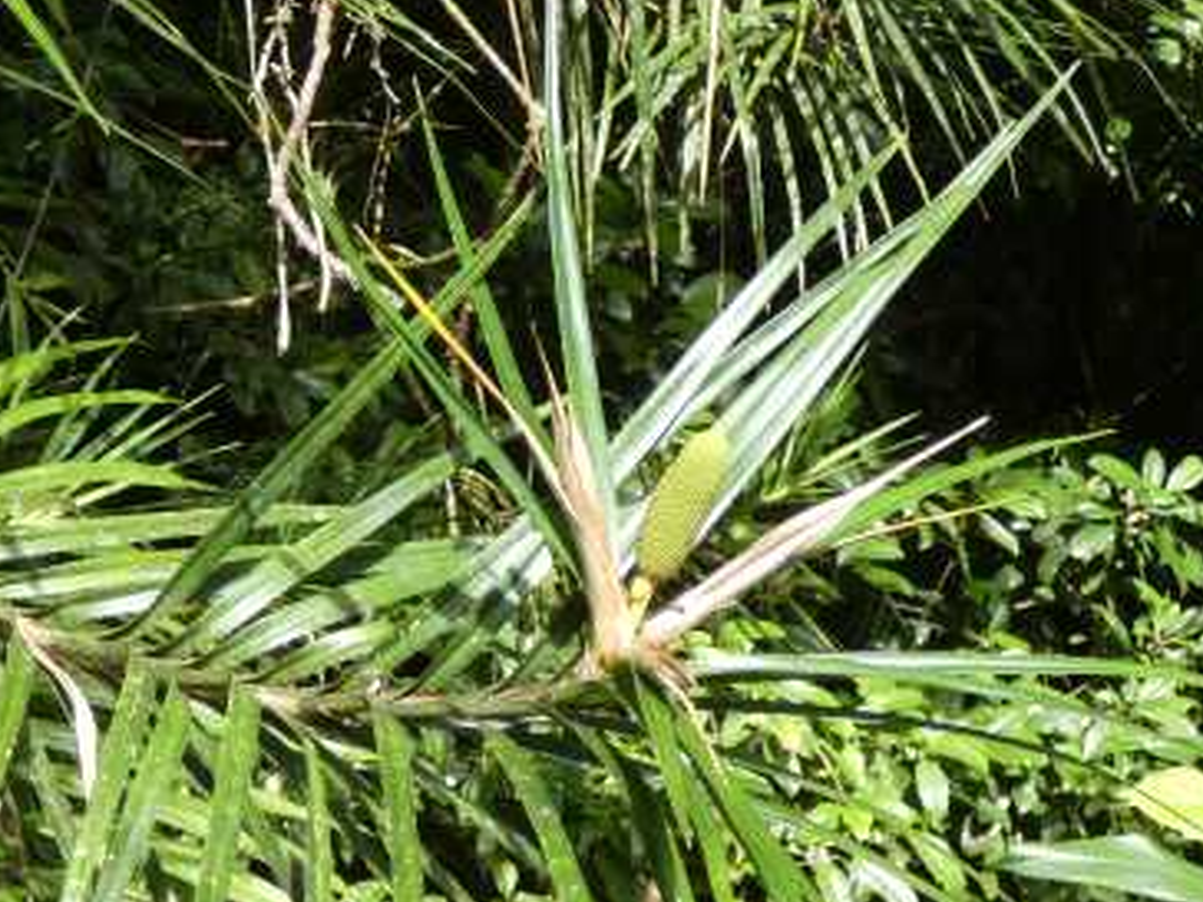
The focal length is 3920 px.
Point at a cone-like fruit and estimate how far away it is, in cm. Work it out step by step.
Pixel: (682, 503)
Edge pixels: (649, 579), (718, 424)
Size in the image = √((718 − 649)² + (579 − 424)²) = 170 px
True size ≈ 8.5 cm
Distance = focal length × true size / size in the image = 3920 × 8.5 / 170 = 196.0 cm
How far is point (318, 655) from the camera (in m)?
2.135
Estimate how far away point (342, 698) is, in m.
2.112
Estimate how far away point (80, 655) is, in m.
2.181
